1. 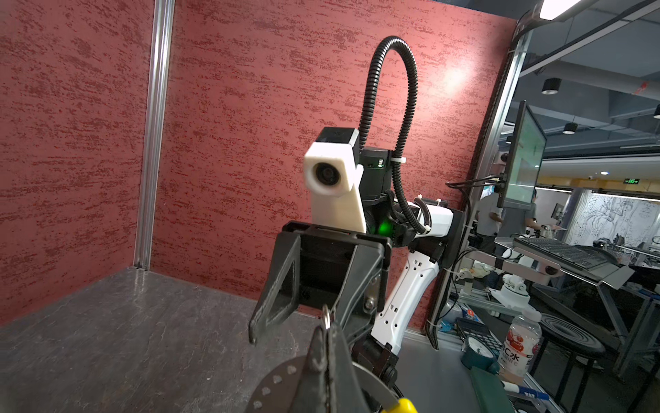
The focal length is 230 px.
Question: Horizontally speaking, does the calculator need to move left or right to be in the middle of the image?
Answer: left

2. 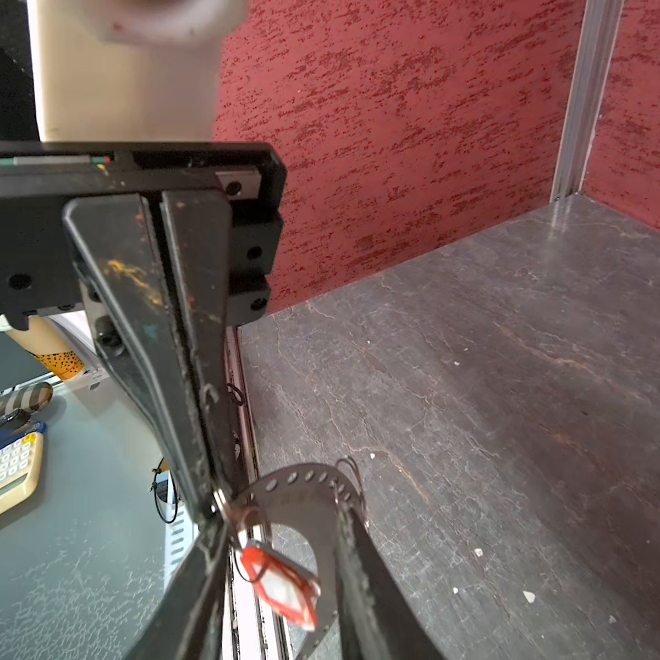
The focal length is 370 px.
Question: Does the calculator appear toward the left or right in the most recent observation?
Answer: left

